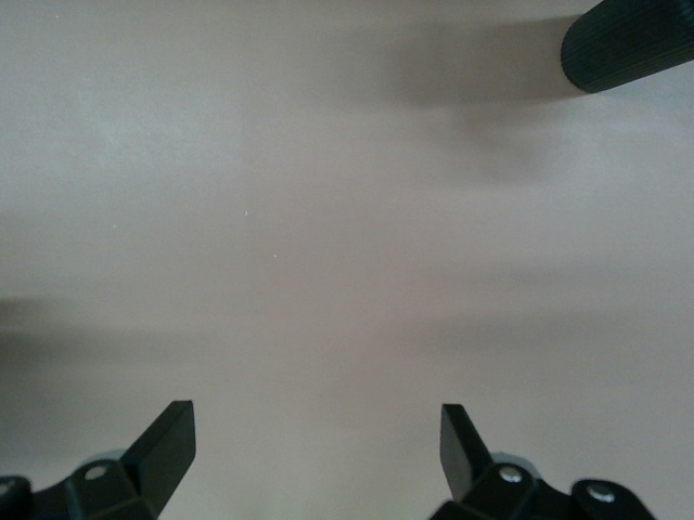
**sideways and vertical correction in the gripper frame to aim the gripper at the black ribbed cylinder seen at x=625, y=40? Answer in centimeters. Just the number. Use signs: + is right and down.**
(+27.2, -24.0)

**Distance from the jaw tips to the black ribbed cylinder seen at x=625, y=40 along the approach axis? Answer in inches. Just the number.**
10.0

